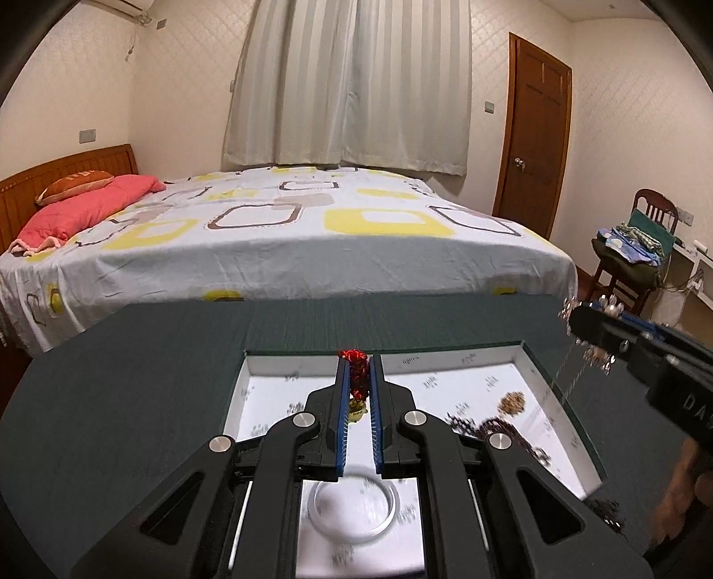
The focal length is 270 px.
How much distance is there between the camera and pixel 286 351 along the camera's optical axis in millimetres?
269

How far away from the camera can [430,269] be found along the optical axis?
489 mm

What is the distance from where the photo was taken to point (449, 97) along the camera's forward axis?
1427 millimetres

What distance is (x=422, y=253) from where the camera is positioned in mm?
480

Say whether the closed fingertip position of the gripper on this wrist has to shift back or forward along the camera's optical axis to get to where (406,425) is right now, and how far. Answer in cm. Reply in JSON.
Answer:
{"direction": "back", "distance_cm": 5.7}

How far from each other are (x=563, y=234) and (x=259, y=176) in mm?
2611

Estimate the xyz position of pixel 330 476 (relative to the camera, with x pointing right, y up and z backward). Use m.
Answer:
(-0.008, -0.051, -0.065)

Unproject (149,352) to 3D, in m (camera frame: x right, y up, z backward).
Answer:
(-0.291, -0.077, -0.289)

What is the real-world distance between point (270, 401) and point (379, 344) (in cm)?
16.2

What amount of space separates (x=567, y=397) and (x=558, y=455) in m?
0.100

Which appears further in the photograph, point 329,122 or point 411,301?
point 329,122

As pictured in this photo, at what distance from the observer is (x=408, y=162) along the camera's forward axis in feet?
5.350

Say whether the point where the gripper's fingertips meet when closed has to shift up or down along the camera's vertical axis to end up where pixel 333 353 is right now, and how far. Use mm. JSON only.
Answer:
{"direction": "down", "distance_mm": 22}

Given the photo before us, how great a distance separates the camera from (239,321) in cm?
38.0

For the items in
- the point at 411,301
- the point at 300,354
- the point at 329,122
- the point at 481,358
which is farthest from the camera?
the point at 329,122

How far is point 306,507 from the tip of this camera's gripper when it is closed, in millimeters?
133

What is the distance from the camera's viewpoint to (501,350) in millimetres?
295

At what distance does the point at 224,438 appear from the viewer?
2.55 inches

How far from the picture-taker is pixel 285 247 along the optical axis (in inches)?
17.69

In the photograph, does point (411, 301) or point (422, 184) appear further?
point (422, 184)

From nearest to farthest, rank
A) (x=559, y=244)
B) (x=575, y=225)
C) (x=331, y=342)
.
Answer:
(x=331, y=342), (x=575, y=225), (x=559, y=244)

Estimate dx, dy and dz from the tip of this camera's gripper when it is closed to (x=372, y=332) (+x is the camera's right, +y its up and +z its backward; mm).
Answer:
(19, -14, -250)

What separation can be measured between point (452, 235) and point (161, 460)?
1.846ft

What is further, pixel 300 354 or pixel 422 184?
pixel 422 184

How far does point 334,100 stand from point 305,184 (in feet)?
2.795

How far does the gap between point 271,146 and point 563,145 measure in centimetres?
245.0

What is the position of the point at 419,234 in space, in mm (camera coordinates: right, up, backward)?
(111, 117, -487)
